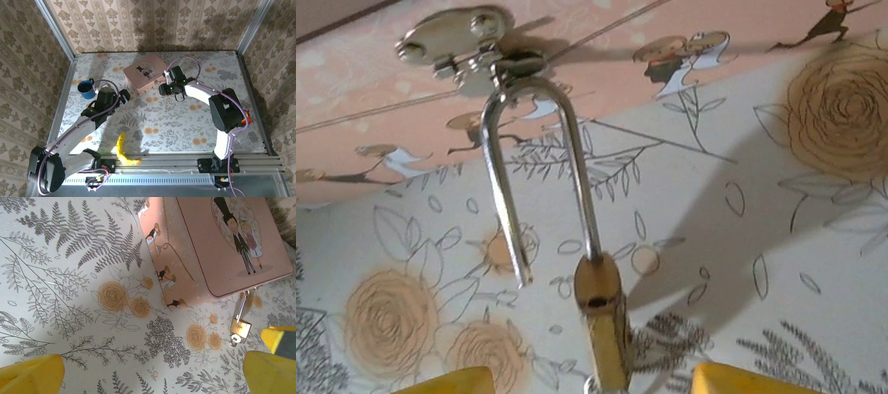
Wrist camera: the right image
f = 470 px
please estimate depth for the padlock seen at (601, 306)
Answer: roughly 116 mm
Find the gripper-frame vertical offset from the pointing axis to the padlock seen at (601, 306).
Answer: up: 1 mm
